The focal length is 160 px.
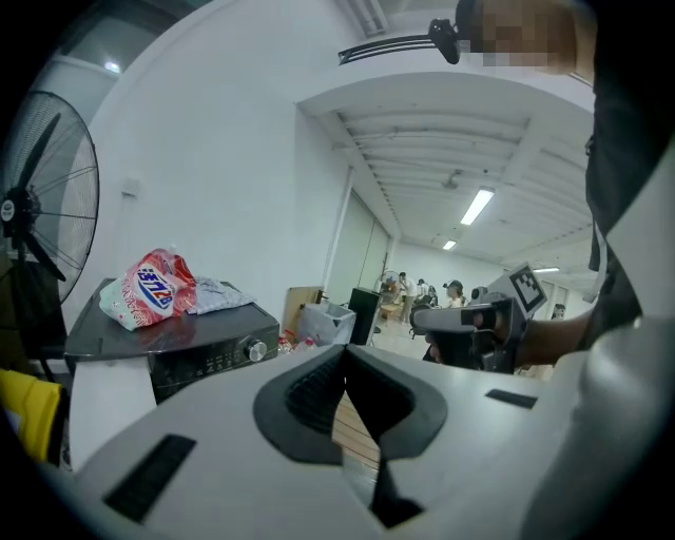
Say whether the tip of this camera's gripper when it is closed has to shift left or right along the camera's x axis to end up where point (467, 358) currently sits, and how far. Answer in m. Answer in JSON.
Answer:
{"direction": "right", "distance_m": 0.164}

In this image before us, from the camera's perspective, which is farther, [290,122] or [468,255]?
[468,255]

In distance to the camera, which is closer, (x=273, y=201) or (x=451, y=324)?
(x=451, y=324)

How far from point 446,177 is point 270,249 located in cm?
242.8

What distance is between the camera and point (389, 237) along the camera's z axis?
4728 millimetres

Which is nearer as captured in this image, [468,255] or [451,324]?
[451,324]

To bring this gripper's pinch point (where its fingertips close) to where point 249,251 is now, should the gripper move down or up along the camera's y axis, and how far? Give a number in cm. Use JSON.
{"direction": "up", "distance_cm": 18.2}

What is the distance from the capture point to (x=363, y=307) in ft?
7.351

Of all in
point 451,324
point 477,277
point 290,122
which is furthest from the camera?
point 477,277

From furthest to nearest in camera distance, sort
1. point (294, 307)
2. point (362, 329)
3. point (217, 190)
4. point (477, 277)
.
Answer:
point (477, 277) → point (362, 329) → point (294, 307) → point (217, 190)

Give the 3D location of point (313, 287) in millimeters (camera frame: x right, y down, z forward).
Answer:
(-332, 232, 1899)

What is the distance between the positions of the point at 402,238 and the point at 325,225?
3702 millimetres

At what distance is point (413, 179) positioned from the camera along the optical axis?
7.082 feet

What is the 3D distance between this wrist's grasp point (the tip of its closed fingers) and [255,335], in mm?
439

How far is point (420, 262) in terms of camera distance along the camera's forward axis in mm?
4520

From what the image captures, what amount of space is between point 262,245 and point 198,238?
486mm

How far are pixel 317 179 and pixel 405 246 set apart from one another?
4.122m

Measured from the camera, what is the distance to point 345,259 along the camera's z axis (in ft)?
8.701

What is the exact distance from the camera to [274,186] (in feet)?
3.834

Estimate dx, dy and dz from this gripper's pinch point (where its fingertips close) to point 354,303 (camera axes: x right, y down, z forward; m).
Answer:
(0.191, 0.457, 2.172)

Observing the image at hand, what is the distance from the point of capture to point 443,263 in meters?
4.387

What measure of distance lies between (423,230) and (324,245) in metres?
3.155

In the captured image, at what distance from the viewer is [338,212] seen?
6.731ft

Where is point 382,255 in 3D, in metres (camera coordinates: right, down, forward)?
(1.175, -0.358, 4.468)

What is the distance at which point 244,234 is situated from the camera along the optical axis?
1.055m

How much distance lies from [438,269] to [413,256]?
817 mm

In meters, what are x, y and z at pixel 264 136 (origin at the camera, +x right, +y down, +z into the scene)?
(-0.589, -1.009, 0.942)
